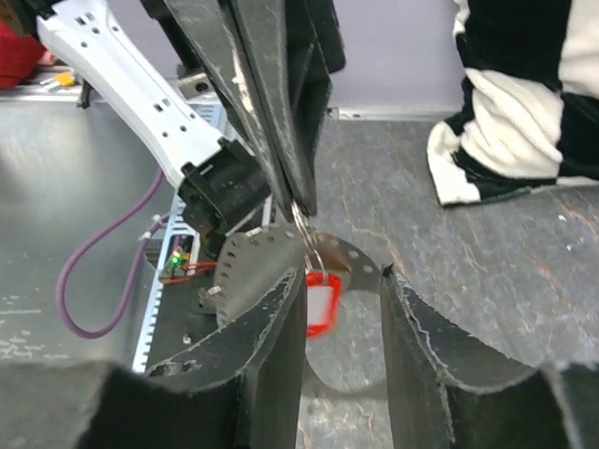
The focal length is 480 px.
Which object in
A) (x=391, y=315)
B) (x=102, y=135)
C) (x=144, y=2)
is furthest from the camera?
(x=102, y=135)

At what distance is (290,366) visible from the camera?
0.10 m

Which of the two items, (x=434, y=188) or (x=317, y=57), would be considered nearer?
(x=317, y=57)

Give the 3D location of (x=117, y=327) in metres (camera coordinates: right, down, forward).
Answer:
(-0.194, 0.112, 0.544)

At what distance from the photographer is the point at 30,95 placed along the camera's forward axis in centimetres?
77.4

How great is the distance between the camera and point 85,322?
1.806 ft

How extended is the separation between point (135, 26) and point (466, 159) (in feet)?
1.69

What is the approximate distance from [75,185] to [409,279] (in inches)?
17.76

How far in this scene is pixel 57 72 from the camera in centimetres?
80.6

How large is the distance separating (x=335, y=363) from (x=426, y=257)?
0.17 m

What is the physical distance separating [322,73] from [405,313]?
0.15 meters

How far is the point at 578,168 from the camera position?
57.8 cm

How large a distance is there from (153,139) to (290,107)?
0.34 meters

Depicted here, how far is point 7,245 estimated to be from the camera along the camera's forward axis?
614mm

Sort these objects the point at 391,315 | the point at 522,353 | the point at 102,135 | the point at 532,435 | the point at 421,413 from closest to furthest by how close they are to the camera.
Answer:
the point at 532,435, the point at 421,413, the point at 391,315, the point at 522,353, the point at 102,135

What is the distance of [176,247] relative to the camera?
0.60 metres

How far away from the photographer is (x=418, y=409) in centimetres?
6.8

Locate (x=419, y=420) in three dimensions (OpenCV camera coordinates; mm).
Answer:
(17, 28, 68)

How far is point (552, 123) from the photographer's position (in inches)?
21.64

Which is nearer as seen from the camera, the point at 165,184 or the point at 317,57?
the point at 317,57

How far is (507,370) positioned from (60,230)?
2.102ft

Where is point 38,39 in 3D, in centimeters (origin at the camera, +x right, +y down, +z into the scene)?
(-24.8, -17.7, 48.6)

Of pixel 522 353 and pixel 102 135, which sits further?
pixel 102 135
